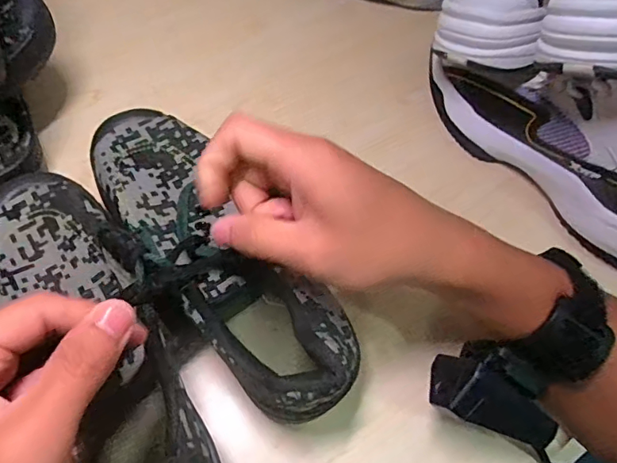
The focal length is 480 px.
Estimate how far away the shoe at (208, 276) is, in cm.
30.8
